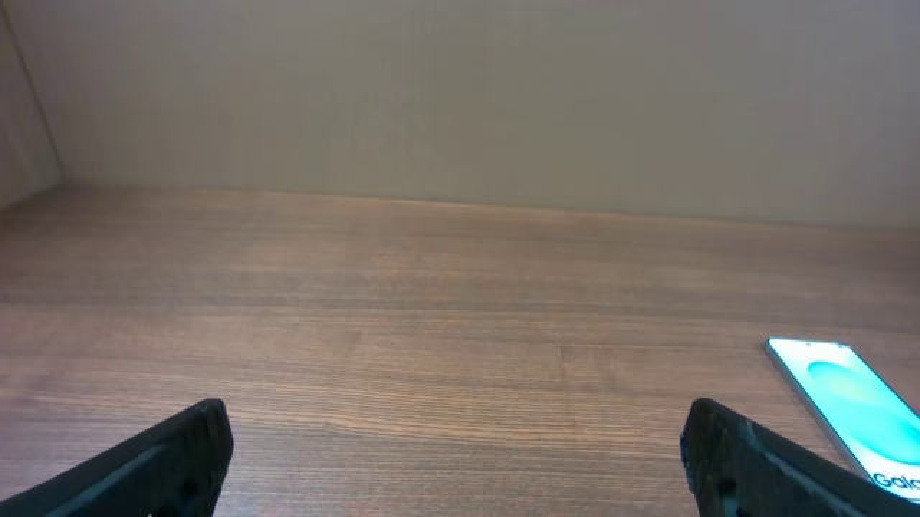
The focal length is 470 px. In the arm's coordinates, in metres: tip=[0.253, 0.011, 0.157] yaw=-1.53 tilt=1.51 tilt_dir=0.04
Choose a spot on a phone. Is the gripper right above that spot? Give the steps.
Phone: at (870, 422)
Where the gripper would land: below the image
Gap right in the image ≈ 0.294 m
Gap up in the image ≈ 0.157 m
Image right, in the arm's axes = (cos(yaw), sin(yaw)) = (cos(-1.53), sin(-1.53)) = (0.041, -0.999)
Image up, in the arm's axes = (-sin(yaw), cos(yaw)) = (0.999, 0.041)
Move = gap right * image right + gap up * image up = 0.294 * (0.041, -0.999) + 0.157 * (0.999, 0.041) = (0.169, -0.287) m
Target = tip + move = (0.253, 0.011) + (0.169, -0.287) = (0.422, -0.276) m
Length of the move = sqrt(0.169^2 + (-0.287)^2) = 0.333 m
Lined up (within 0.02 m)? 0.333 >= 0.02, so no
